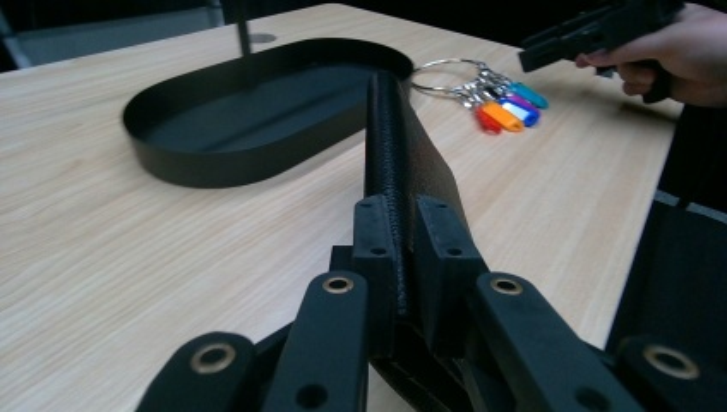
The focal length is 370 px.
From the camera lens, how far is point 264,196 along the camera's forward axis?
26.9cm

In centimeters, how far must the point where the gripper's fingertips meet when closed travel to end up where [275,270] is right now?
12.6

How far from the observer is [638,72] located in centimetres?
37.0

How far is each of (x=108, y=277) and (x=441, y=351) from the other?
0.676ft

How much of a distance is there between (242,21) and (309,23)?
29.5 cm

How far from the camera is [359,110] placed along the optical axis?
1.083ft

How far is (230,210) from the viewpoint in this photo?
0.257 meters

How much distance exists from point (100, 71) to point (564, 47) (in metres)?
0.507

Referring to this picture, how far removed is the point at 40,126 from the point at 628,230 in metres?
0.488

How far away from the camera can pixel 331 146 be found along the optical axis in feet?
1.064

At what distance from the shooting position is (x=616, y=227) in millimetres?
262

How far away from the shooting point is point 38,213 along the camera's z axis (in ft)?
0.802

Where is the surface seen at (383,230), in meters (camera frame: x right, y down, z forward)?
(0.005, 0.006, 0.088)

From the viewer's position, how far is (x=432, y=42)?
571mm

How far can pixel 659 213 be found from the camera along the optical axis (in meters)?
0.351

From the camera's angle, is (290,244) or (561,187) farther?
(561,187)

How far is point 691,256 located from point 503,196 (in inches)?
6.88

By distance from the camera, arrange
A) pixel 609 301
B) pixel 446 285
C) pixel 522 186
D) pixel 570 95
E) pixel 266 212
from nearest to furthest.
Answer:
pixel 446 285 < pixel 609 301 < pixel 266 212 < pixel 522 186 < pixel 570 95

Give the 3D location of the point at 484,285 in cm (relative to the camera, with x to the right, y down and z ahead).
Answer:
(2.3, 1.5, 7.2)

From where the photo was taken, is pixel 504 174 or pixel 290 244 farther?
pixel 504 174

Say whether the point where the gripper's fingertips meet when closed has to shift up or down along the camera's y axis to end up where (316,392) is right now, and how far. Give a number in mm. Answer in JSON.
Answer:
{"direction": "down", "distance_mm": 17}

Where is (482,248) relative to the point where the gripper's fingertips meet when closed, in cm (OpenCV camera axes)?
(6.8, 1.9, 12.8)

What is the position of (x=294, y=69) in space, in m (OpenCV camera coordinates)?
(-0.083, -0.163, 0.443)

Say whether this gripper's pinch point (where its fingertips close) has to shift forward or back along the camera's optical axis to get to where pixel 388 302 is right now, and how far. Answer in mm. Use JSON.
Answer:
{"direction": "back", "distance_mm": 34}

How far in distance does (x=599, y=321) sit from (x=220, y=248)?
223mm

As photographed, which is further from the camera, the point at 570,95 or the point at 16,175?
the point at 570,95

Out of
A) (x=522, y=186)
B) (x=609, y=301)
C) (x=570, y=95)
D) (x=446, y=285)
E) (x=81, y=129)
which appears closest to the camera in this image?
(x=446, y=285)
